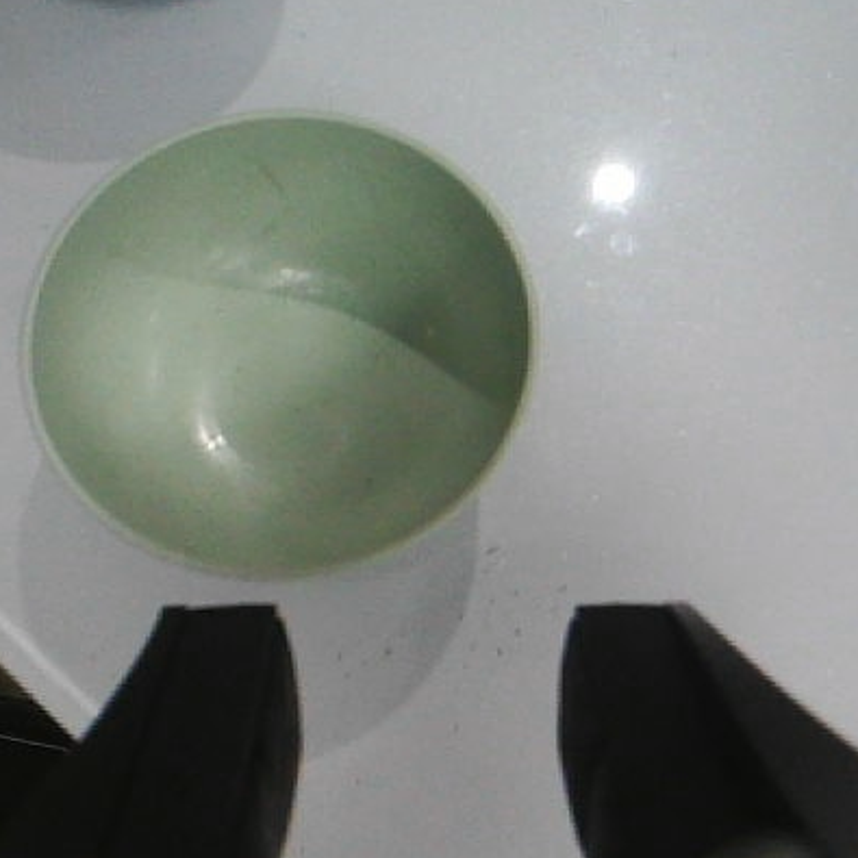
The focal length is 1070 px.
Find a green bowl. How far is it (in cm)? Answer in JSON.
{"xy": [276, 337], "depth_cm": 32.3}
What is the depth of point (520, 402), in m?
0.261
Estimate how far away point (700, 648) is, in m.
0.097
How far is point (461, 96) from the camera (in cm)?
37.1
